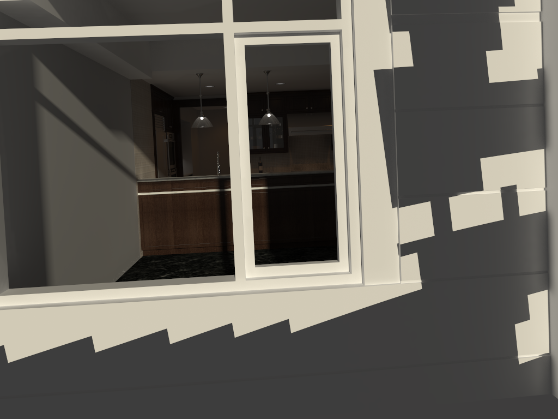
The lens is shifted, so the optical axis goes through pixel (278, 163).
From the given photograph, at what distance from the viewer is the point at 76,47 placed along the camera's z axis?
14.9 ft

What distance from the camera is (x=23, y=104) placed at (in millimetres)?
3577

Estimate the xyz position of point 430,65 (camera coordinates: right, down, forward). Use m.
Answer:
(0.94, -0.61, 2.98)

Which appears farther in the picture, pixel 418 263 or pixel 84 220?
pixel 84 220

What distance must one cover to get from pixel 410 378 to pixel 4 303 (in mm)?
2546

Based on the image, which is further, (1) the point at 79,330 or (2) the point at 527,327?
(2) the point at 527,327

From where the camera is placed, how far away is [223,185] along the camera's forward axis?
6834mm

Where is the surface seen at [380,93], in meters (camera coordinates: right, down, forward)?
(0.63, -0.44, 2.98)

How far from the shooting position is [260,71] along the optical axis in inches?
281

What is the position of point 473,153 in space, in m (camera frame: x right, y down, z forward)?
(1.22, -0.07, 3.02)

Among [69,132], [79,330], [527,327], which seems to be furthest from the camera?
[69,132]

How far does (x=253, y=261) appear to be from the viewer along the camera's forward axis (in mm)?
3077

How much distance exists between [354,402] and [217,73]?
5.16 m

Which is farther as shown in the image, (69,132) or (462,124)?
(69,132)

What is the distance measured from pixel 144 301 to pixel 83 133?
2.47m

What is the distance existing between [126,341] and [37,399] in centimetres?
63

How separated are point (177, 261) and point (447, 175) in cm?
437

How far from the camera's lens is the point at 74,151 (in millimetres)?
4517

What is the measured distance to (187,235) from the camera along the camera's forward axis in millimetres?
6838

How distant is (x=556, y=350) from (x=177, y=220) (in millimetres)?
4961

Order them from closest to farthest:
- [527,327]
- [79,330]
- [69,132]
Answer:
1. [79,330]
2. [527,327]
3. [69,132]

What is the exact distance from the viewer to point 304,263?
313cm

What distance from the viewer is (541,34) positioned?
9.95ft
